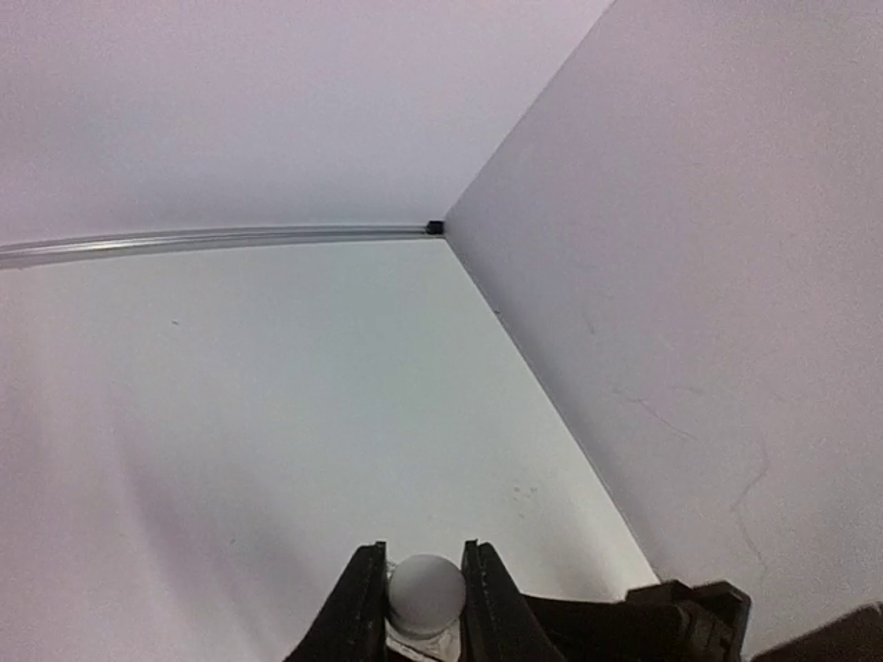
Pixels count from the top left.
measured fingertip distance to the pale grey cylindrical cap at [428, 586]: 1.4 cm
